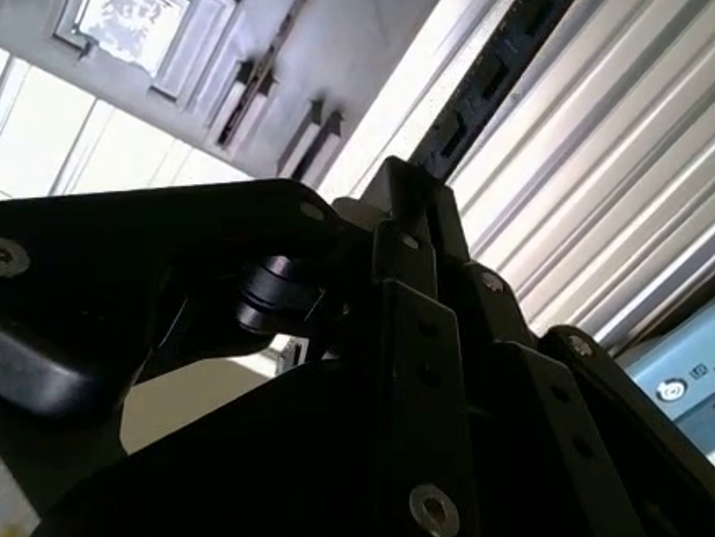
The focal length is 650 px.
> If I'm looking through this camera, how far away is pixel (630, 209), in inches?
about 13.1 inches
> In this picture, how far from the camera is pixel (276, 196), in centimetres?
about 10.9 centimetres
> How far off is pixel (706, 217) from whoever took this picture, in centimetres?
about 33.8 centimetres
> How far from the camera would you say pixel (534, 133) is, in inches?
about 12.1 inches
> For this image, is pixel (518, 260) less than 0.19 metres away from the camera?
no
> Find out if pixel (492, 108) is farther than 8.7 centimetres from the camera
yes
